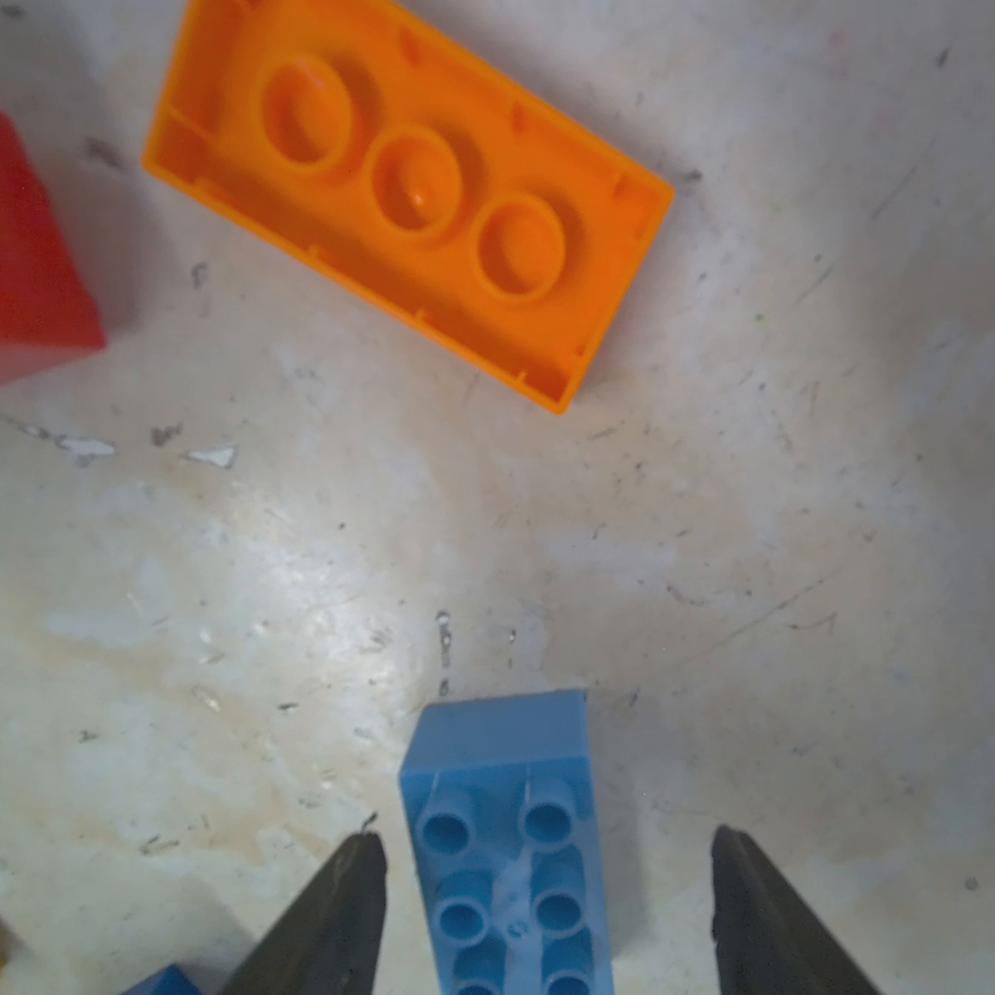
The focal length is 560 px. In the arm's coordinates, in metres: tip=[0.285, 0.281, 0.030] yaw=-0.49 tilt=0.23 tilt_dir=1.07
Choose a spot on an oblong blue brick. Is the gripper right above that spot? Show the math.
Oblong blue brick: at (506, 845)
Spot straight below the gripper: (554, 845)
Gap right in the image: about -0.008 m
Gap up in the image: about 0.002 m
Image right, in the arm's axes = (cos(yaw), sin(yaw)) = (cos(-0.49), sin(-0.49)) = (0.882, -0.471)
Image up, in the arm's axes = (-sin(yaw), cos(yaw)) = (0.471, 0.882)
Move = gap right * image right + gap up * image up = -0.008 * (0.882, -0.471) + 0.002 * (0.471, 0.882) = (-0.006, 0.006) m
New position = tip + move = (0.285, 0.281) + (-0.006, 0.006) = (0.279, 0.287) m
Length of the move = sqrt((-0.006)^2 + 0.006^2) = 0.008 m
Lined up (within 0.02 m)? 0.008 < 0.02, so yes
